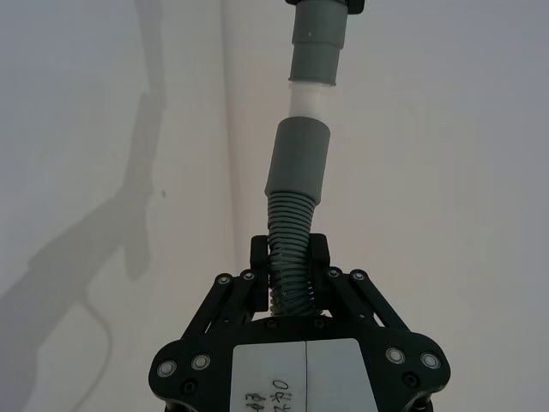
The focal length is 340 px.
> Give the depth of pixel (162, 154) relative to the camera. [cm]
around 26 centimeters
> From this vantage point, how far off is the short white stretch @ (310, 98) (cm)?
around 15 centimeters
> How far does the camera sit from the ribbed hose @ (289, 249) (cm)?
around 15 centimeters
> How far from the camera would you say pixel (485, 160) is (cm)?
around 40 centimeters
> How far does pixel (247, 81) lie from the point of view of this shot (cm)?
around 43 centimeters
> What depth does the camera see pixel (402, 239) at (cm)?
around 43 centimeters
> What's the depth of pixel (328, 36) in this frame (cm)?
around 15 centimeters
